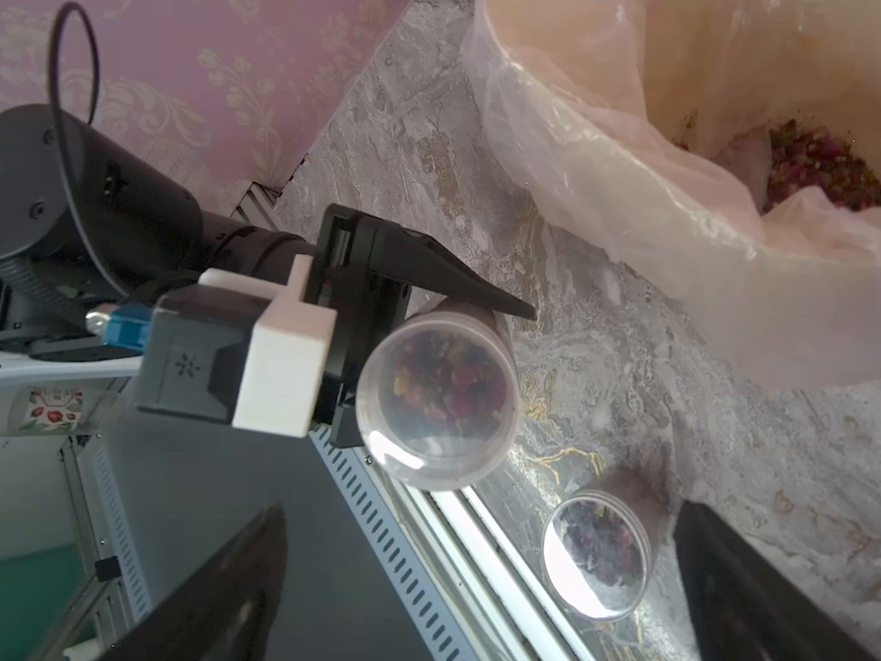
Prompt: Test: the lid at x=435, y=392 width greater than 3 inches? Return a boolean.
Response: false

